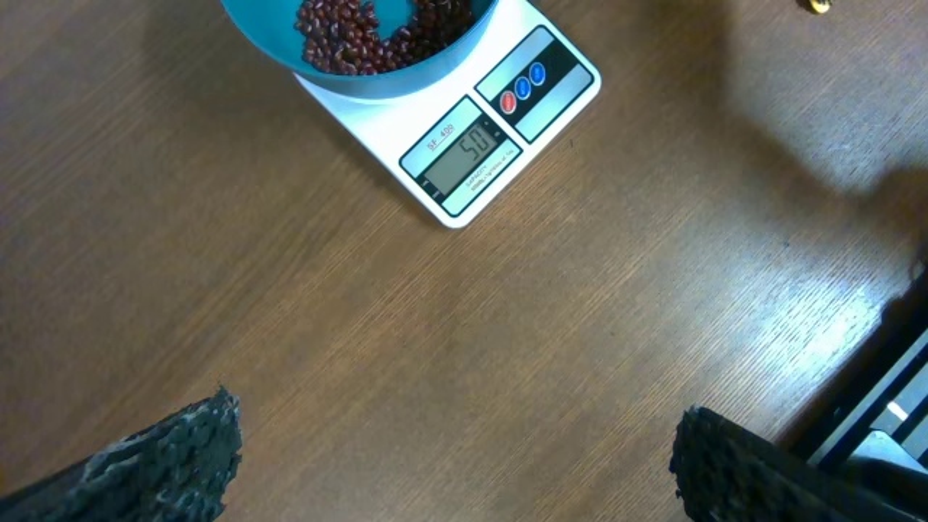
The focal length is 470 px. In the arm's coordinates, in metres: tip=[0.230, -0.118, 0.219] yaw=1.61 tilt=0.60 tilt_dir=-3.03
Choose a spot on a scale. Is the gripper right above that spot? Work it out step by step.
Scale: at (456, 135)
Where the gripper would land: (479, 358)
Gap right in the picture ≈ -0.017 m
Gap up in the picture ≈ 0.151 m
Picture right, in the arm's axes = (cos(yaw), sin(yaw)) = (cos(1.61), sin(1.61)) = (-0.039, 0.999)
Picture up, in the arm's axes = (-sin(yaw), cos(yaw)) = (-0.999, -0.039)
Move = gap right · picture right + gap up · picture up = -0.017 · (-0.039, 0.999) + 0.151 · (-0.999, -0.039) = (-0.150, -0.023) m
Target = tip + move = (0.230, -0.118) + (-0.150, -0.023) = (0.080, -0.141) m
Length of the move = √((-0.150)² + (-0.023)²) = 0.152 m
Lined up (within 0.02 m)? 0.152 ≥ 0.02, so no
